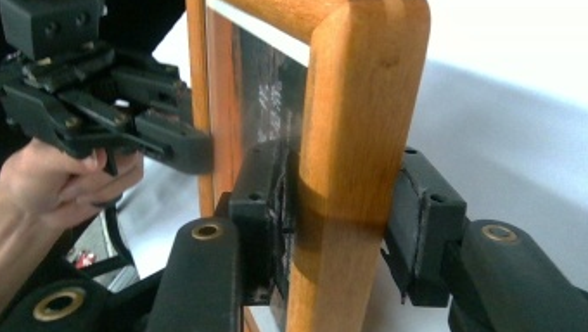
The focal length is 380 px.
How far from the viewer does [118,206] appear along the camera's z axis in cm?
37.0

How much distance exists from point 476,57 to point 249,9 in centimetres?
14.9

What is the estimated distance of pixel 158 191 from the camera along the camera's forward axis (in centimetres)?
33.7

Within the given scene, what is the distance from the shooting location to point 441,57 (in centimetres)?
21.2

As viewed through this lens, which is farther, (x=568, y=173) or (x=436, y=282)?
(x=568, y=173)

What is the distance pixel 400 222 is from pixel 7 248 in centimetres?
31.1

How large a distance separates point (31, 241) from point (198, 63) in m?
0.215

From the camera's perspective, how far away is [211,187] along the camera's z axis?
19.2 centimetres

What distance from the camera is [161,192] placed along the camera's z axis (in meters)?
0.333

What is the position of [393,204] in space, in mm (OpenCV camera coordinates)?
(23, 9, 88)

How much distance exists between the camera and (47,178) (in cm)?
23.7

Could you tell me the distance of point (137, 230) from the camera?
32.9cm

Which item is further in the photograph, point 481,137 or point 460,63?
point 460,63

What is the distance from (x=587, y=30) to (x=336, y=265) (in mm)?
171

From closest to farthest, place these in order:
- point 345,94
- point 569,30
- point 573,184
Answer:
point 345,94
point 573,184
point 569,30

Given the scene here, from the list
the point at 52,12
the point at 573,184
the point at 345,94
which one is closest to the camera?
the point at 345,94

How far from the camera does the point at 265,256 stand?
75mm

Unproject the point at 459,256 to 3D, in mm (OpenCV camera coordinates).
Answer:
(30, 16, 68)

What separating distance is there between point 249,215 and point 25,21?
20.2 cm

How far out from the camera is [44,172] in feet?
0.764

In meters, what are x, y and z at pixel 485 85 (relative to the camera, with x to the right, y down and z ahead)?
(0.097, -0.041, 0.189)

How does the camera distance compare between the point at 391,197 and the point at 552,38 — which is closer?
the point at 391,197

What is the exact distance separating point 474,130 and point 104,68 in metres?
0.212
